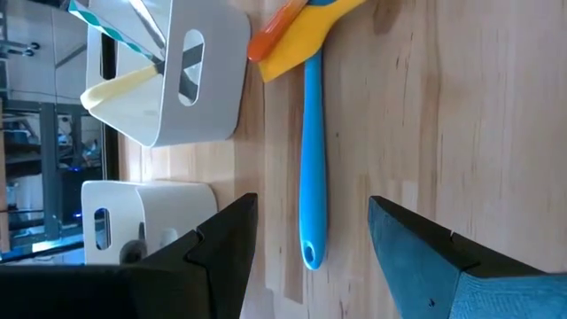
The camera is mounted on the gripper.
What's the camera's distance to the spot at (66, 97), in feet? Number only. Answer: 10.6
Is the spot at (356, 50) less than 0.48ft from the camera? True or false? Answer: False
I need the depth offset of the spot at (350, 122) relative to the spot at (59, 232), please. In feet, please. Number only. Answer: -7.4
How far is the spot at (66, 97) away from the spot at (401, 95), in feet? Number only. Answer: 13.3
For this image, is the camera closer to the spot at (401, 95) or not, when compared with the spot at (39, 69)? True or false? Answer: True
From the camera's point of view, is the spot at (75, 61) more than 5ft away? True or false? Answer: True
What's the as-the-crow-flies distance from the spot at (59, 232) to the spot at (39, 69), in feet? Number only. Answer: 6.2
